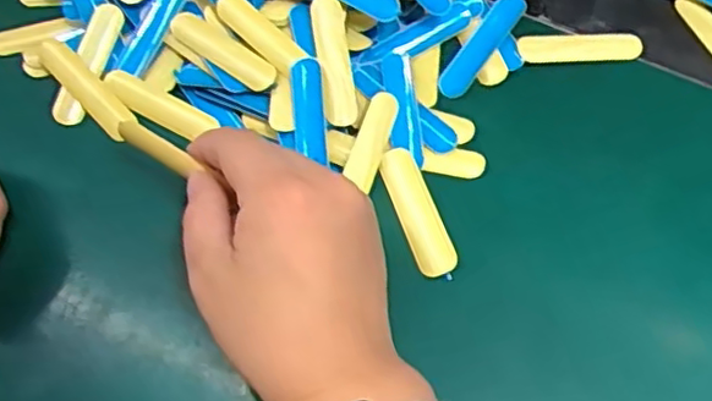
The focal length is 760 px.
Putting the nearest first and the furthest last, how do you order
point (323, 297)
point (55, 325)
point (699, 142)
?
point (323, 297) < point (55, 325) < point (699, 142)

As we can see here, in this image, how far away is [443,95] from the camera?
1.201 ft

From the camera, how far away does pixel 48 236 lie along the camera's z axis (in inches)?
13.58

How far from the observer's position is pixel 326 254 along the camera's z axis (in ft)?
0.81

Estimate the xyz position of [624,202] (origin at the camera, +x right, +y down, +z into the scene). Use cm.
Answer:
(12.3, 0.1, 34.5)

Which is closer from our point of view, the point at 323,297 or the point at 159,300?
the point at 323,297

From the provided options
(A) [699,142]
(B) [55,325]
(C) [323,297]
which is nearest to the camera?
(C) [323,297]

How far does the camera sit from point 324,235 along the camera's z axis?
247 mm

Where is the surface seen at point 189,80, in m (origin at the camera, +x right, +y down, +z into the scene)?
(-0.079, -0.057, 0.360)

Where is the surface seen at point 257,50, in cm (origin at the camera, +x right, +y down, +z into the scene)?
(-4.6, -7.0, 35.5)

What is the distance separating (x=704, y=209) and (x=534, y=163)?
79 millimetres

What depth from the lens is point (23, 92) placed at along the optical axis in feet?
1.21

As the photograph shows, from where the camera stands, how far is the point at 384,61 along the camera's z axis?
36.6 cm

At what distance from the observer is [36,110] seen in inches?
14.24

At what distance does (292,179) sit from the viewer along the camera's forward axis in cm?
25.2

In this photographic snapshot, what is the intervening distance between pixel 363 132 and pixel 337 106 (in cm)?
1.7

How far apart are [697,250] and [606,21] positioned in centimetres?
12.2

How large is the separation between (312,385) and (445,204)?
128mm

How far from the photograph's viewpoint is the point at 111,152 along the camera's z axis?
356 millimetres

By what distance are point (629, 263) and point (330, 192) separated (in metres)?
0.16

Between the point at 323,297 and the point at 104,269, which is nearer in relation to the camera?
the point at 323,297

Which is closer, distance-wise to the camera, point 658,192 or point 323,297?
point 323,297

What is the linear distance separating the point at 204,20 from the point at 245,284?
6.55 inches
